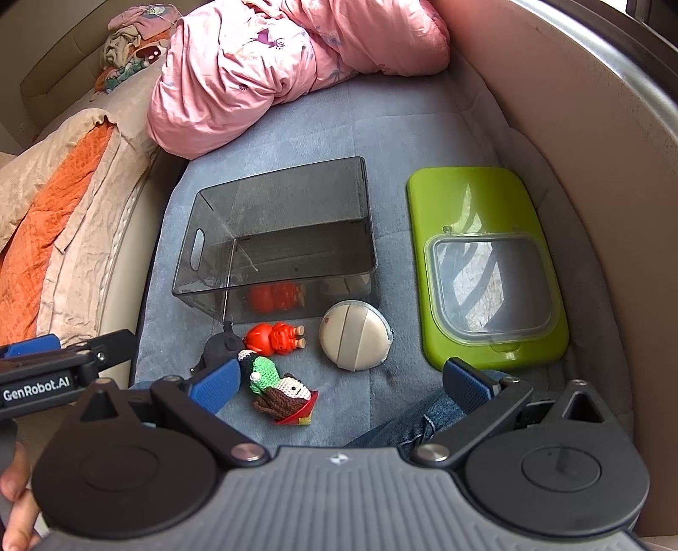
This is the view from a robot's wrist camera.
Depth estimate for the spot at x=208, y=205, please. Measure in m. 0.515 m.
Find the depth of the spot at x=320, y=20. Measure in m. 0.584 m.
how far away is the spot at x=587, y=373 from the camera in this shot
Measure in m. 0.324 m.
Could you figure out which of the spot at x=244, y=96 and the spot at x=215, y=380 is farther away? The spot at x=244, y=96.
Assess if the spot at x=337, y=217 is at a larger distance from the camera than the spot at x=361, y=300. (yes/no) Yes.
